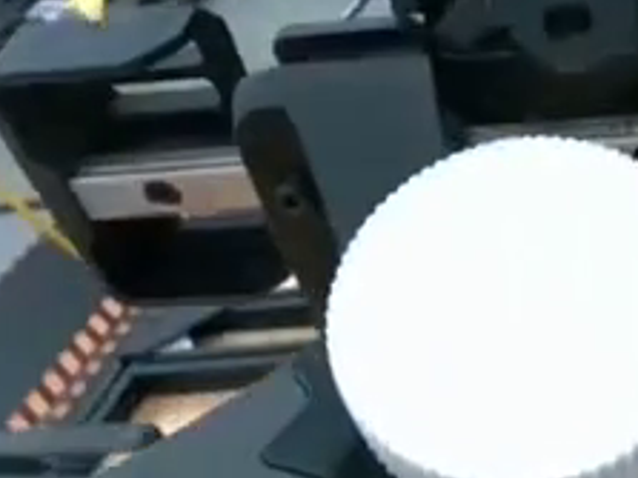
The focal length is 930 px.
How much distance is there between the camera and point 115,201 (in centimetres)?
16.7

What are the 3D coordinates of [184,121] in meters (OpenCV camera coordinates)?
(-0.021, -0.020, 0.162)

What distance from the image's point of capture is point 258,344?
0.60 meters

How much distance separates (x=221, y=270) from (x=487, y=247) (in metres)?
0.12

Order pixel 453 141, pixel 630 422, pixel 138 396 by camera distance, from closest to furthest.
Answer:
pixel 630 422
pixel 453 141
pixel 138 396

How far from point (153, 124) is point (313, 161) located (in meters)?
0.05

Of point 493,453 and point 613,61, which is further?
point 613,61

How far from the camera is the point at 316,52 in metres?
0.13

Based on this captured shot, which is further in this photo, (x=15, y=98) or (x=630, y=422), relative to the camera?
(x=15, y=98)

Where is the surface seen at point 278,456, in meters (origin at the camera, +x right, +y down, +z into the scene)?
(-0.002, 0.014, 0.065)

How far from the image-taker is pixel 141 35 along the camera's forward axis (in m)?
0.16

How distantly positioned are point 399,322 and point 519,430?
0.01m

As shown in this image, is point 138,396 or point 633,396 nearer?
point 633,396

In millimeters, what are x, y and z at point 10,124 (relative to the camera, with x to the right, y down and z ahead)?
(-47, -19, 160)

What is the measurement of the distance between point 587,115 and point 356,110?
40mm

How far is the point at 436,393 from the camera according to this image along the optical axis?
2.35 inches

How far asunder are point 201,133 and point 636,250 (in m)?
0.11

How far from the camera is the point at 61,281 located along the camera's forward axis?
8.553 feet

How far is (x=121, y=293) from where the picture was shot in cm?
17.8

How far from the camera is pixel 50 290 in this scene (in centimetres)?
258.2

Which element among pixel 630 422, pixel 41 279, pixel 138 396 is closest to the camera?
pixel 630 422

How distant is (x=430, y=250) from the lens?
0.208 feet

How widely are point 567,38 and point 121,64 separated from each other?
0.231 ft
